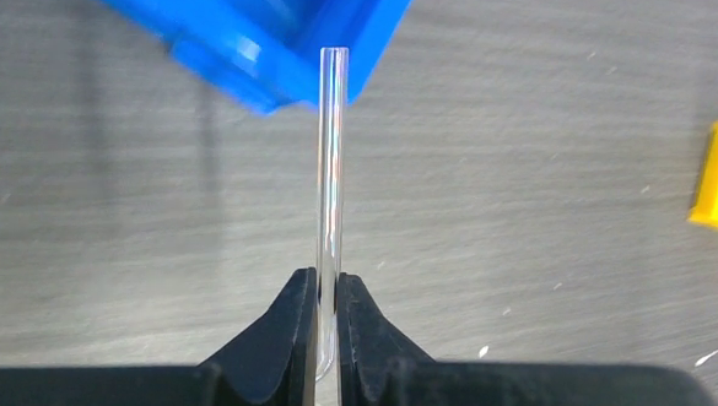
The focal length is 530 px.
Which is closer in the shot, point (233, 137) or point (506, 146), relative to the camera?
point (233, 137)

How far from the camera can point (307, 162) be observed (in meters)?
0.273

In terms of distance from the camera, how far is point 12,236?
0.707 ft

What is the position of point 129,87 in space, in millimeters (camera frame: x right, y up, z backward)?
(-103, 52, -233)

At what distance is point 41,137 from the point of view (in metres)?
0.218

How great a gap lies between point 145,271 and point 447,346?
18.2 centimetres

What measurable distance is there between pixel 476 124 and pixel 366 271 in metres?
0.110

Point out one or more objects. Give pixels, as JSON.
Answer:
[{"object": "thin clear glass tube", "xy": [333, 157]}]

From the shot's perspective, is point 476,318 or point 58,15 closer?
point 58,15

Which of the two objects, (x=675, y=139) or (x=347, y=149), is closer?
(x=347, y=149)

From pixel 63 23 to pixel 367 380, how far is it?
218 mm

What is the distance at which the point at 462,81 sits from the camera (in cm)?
31.3

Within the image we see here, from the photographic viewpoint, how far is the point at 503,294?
33.9 centimetres

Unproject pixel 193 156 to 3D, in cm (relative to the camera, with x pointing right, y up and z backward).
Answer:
(-7.8, 2.2, -24.7)

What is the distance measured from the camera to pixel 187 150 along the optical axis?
24.6 cm

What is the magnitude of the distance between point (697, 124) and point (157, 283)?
40.1cm

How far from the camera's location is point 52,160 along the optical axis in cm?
22.0

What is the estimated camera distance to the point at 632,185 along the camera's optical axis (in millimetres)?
386
